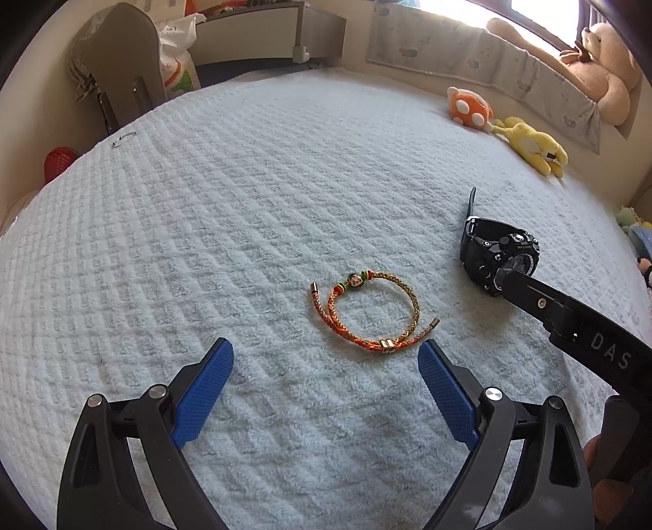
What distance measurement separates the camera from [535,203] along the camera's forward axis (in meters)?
0.285

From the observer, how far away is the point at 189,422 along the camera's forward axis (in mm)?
64

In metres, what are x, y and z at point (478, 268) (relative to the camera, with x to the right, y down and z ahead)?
(0.112, -0.004, 0.160)

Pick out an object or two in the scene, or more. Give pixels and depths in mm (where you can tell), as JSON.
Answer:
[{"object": "teddy bear", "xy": [599, 69]}, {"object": "chair", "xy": [118, 69]}, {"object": "white blanket", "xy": [244, 204], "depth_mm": 191}]

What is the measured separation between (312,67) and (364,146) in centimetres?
76.2

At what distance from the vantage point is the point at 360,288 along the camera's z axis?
0.154 m

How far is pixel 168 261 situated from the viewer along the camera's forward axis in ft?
0.488

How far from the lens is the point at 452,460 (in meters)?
0.090

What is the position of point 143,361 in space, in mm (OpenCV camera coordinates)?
(-103, 49, 106)

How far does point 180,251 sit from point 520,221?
35.8 cm

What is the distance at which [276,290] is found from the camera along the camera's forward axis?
0.146 metres

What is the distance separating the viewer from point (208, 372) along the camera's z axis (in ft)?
0.280

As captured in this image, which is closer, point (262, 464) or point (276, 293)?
point (262, 464)

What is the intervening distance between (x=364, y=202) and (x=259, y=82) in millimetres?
569

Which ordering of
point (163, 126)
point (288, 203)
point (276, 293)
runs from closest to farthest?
point (276, 293)
point (288, 203)
point (163, 126)

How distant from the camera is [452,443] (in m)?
0.097

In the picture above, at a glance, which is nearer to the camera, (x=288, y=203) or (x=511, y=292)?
(x=511, y=292)

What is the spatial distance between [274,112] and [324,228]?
292 mm
